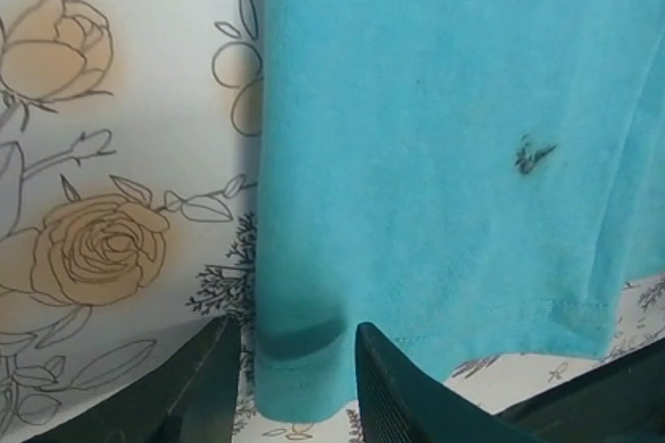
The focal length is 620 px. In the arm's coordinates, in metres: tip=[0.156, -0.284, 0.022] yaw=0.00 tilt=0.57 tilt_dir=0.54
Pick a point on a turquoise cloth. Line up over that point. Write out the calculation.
Turquoise cloth: pixel (543, 94)
Spot straight below the gripper: (289, 332)
Error right in the image ≈ 0.071 m
Error up in the image ≈ 0.048 m
Image right, in the arm's axes = (cos(yaw), sin(yaw)) = (cos(0.00), sin(0.00)) = (1.000, 0.000)
Image up, in the arm's axes = (-sin(yaw), cos(yaw)) = (0.000, 1.000)
Move = error right × image right + error up × image up = 0.071 × (1.000, 0.000) + 0.048 × (0.000, 1.000) = (0.071, 0.048) m
Goal = tip + move = (0.156, -0.284) + (0.071, 0.048) = (0.227, -0.236) m
Length of the move = √(0.071² + 0.048²) = 0.086 m
Lined up before moving (within 0.02 m)? 0.086 ≥ 0.02, so no
